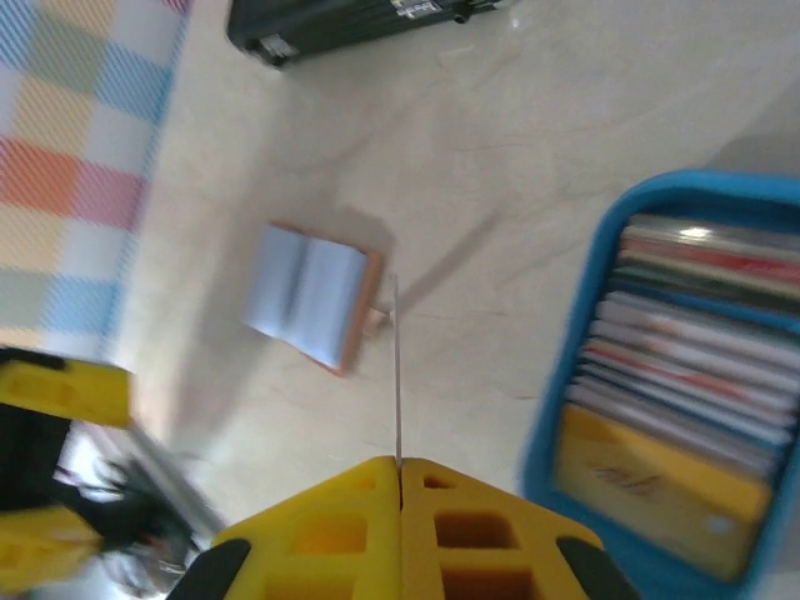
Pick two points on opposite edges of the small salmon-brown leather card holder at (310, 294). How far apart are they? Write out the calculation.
True size ≈ 9.7 cm
Edge pixels: (294, 346), (325, 240)
Size in the image = sqrt((325 - 294)^2 + (346 - 240)^2) = 110 px
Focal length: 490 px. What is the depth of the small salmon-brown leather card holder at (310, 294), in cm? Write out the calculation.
Depth = focal length * true size / size in the image = 490 * 9.7 / 110 = 43.2 cm
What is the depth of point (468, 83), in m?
0.352
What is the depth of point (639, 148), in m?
0.268
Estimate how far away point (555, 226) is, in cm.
29.5
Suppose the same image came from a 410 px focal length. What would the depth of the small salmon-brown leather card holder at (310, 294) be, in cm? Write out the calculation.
Depth = focal length * true size / size in the image = 410 * 9.7 / 110 = 36.2 cm
